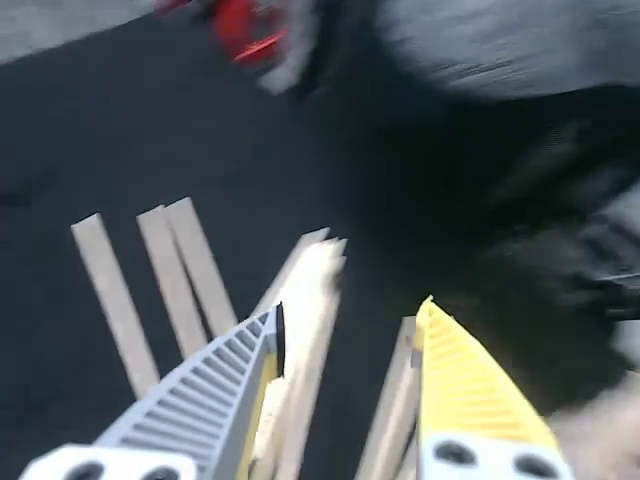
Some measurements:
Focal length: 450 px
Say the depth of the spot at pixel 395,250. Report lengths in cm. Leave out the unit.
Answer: 40.9
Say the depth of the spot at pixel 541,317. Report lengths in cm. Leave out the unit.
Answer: 41.5
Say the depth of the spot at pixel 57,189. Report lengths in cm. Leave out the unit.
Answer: 35.3
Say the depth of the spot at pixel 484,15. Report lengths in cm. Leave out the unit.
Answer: 33.0
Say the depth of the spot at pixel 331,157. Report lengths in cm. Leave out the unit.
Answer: 44.1
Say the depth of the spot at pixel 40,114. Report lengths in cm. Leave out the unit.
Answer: 37.9
